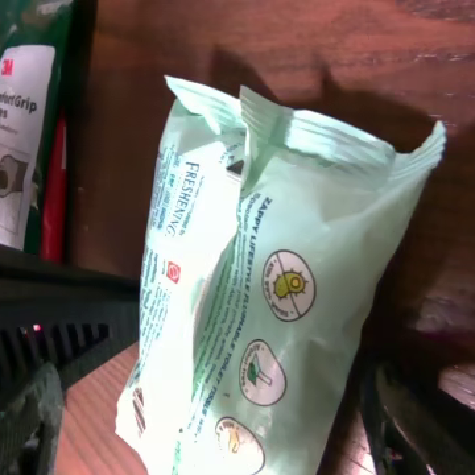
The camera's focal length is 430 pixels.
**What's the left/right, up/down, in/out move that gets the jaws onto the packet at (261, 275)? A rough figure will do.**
12 millimetres right; 28 millimetres up; 3 millimetres forward

